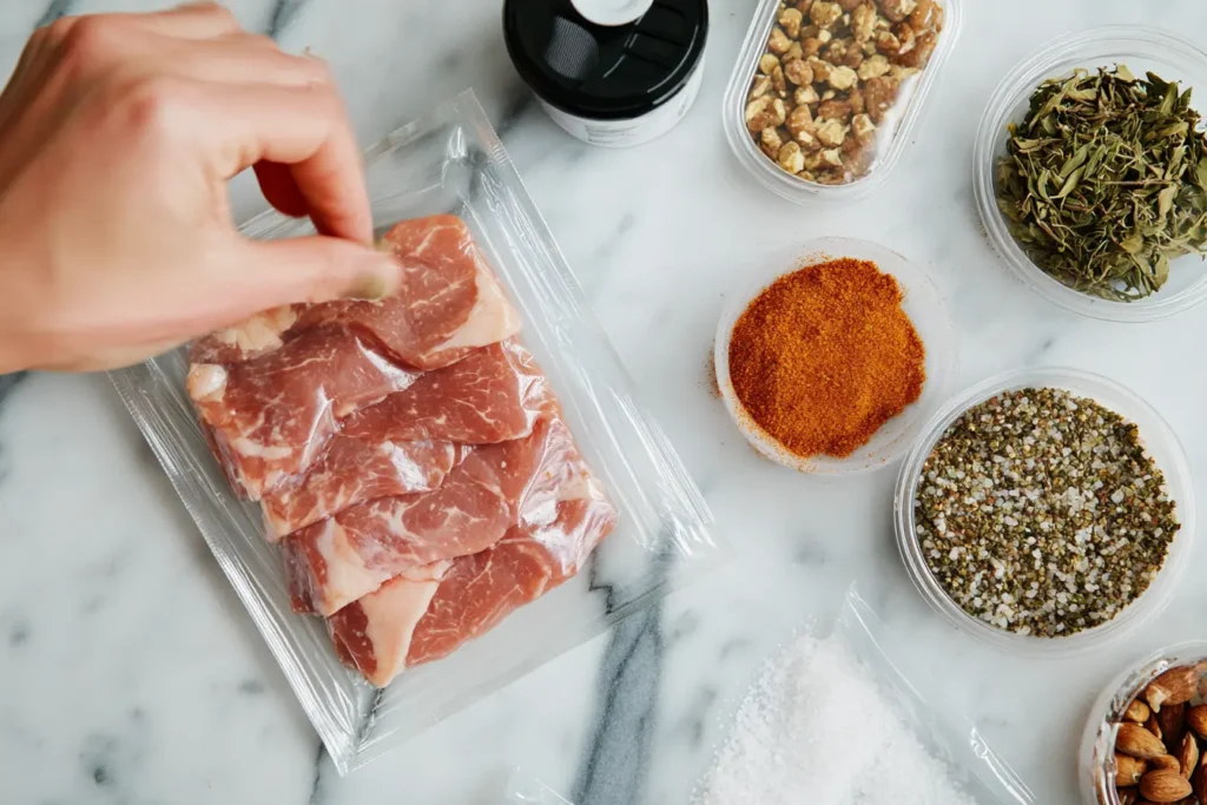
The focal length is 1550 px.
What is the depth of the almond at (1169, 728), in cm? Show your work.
Edge pixels: (1171, 705), (1171, 753)
True size: about 1.9 cm
Apparent size = 753 - 705 = 48 px
Depth = focal length * true size / apparent size = 1550 * 1.9 / 48 = 61.4 cm
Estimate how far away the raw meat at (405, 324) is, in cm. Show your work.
Edge pixels: (202, 363), (459, 218)
True size: about 11.3 cm
Apparent size = sqrt((459 - 202)^2 + (363 - 218)^2) = 295 px
Depth = focal length * true size / apparent size = 1550 * 11.3 / 295 = 59.4 cm
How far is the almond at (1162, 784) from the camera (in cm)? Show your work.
Edge pixels: (1138, 788), (1192, 788)
True size: about 2.1 cm
Apparent size = 1192 - 1138 = 54 px
Depth = focal length * true size / apparent size = 1550 * 2.1 / 54 = 60.3 cm
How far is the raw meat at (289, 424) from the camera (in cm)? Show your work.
Edge pixels: (235, 488), (418, 373)
True size: about 8.2 cm
Apparent size = sqrt((418 - 235)^2 + (488 - 373)^2) = 216 px
Depth = focal length * true size / apparent size = 1550 * 8.2 / 216 = 58.8 cm
